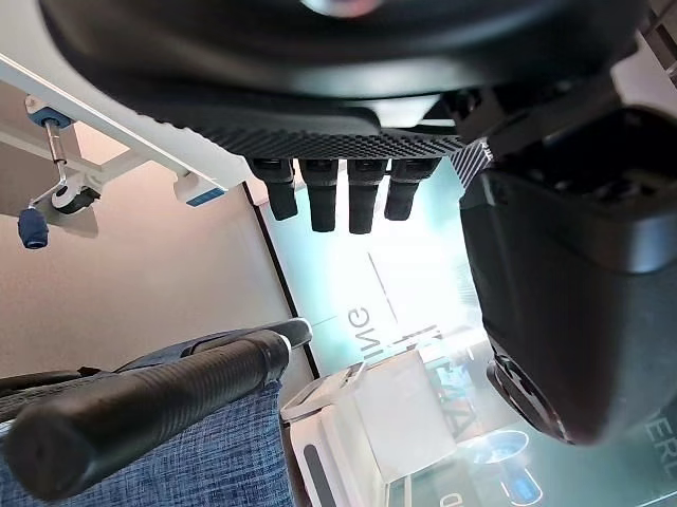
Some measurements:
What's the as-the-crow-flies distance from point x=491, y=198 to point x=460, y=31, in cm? 2.9 cm.
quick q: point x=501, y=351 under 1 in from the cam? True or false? False.
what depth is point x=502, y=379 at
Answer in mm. 89 mm.
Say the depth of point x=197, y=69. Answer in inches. 2.0 in.
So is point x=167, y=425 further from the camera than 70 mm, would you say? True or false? True.
